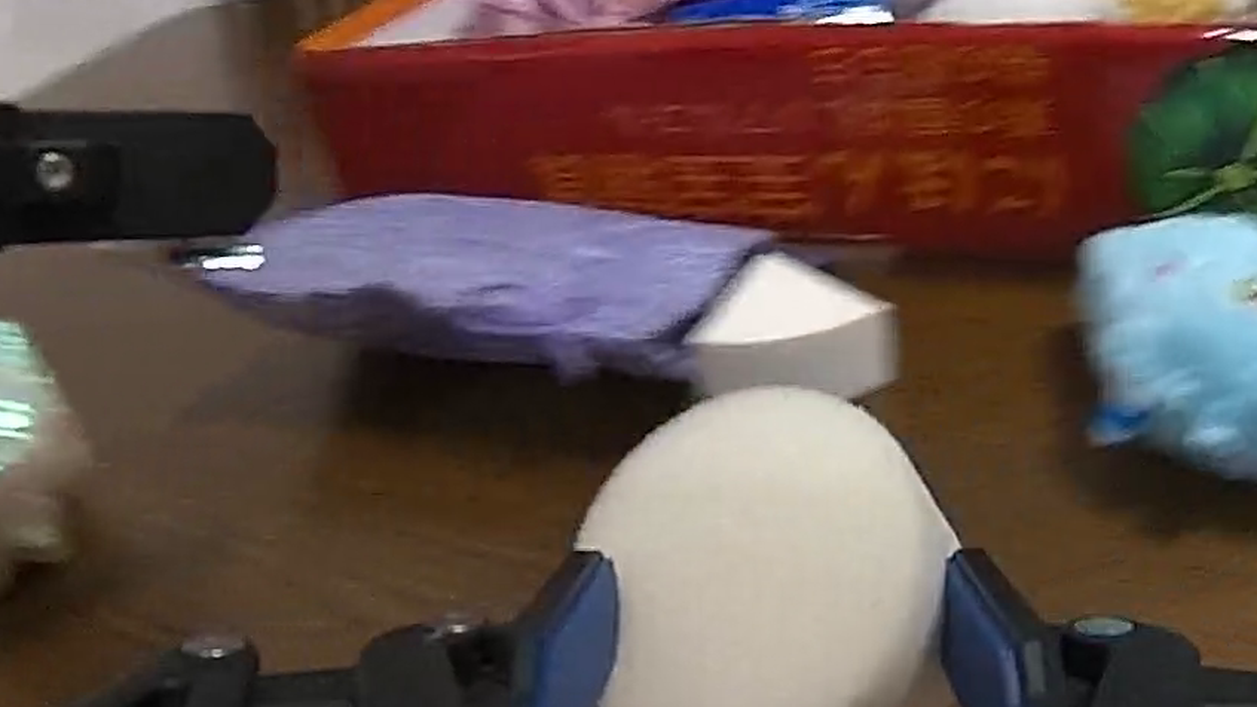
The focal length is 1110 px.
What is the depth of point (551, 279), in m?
0.25
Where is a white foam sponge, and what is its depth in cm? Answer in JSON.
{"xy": [770, 584], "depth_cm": 13.0}
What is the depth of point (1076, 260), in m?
0.29
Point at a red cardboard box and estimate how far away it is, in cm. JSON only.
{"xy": [849, 138], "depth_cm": 29.0}
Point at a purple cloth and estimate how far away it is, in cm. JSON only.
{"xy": [480, 272], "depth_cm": 24.9}
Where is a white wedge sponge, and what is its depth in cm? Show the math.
Location: (797, 331)
Endpoints: (698, 323), (898, 329)
Size in pixels = sqrt((898 - 698)**2 + (329 - 323)**2) = 200 px
Actual size ~ 4.7 cm
Distance = focal length * actual size / size in pixels = 1110 * 4.7 / 200 = 26.1 cm
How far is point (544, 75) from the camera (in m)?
0.30
